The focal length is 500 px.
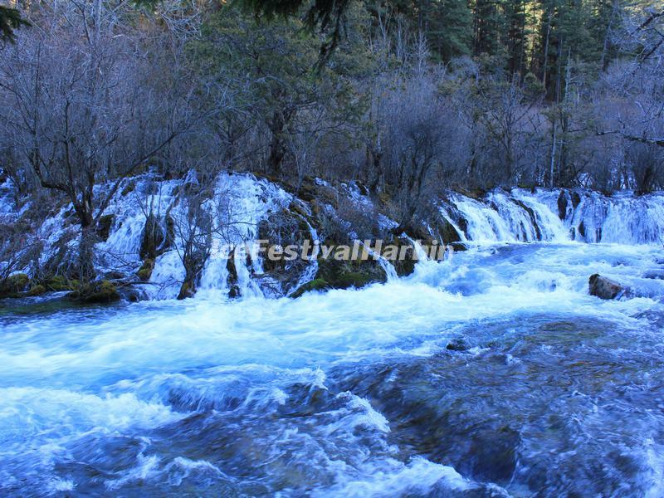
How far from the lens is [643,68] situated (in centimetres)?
1335

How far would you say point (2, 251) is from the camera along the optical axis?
32.3ft

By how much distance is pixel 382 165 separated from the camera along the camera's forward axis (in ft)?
56.5

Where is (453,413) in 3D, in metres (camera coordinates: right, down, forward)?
(1.28, 1.74, 5.25)

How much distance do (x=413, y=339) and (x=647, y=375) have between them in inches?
125

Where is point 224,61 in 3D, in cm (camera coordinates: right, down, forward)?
(-296, -516, 1372)

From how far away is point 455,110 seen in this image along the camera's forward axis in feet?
66.2

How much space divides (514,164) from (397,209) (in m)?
11.3

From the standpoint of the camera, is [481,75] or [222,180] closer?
[222,180]

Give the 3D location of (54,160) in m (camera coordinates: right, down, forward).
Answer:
(-6.30, -2.01, 11.29)

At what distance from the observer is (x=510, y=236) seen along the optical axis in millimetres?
17500

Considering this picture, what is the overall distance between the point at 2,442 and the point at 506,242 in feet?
49.5

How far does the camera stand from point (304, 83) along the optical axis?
14141 millimetres

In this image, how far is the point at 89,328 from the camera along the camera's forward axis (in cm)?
837

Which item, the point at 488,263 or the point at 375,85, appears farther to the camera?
the point at 375,85

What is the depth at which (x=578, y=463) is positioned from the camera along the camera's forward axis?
432 centimetres

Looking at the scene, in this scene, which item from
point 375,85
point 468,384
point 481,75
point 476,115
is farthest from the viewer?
point 481,75

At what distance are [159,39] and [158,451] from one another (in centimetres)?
1627

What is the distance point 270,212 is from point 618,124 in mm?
17394

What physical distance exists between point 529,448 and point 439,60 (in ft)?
103

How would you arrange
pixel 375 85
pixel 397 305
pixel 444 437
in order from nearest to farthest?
pixel 444 437
pixel 397 305
pixel 375 85

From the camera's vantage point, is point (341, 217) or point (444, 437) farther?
point (341, 217)

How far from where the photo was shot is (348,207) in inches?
500
